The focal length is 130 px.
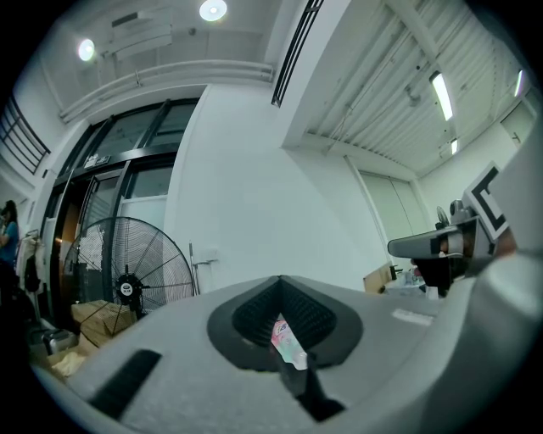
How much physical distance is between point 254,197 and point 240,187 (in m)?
0.148

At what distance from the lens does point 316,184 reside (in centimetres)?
135.1

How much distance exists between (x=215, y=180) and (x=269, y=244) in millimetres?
723

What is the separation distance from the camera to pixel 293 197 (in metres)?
1.197

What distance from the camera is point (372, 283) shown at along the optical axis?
1.064m

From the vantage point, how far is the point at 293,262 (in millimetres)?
974

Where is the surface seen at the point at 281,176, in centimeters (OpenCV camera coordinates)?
(7.0, -38.7, 125.7)

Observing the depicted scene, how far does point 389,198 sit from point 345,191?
62.41 inches

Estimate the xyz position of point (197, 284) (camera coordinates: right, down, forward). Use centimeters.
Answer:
(-51.4, 46.5, 71.8)

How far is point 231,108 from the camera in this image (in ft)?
5.008

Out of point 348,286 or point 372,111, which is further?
point 372,111

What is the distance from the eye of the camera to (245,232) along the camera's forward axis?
0.962m

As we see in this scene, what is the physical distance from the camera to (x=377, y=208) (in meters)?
1.813

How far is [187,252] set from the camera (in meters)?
0.791

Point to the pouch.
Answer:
(287, 343)

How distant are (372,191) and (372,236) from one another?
1098mm

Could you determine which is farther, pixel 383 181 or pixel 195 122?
pixel 383 181

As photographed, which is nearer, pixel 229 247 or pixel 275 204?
pixel 229 247
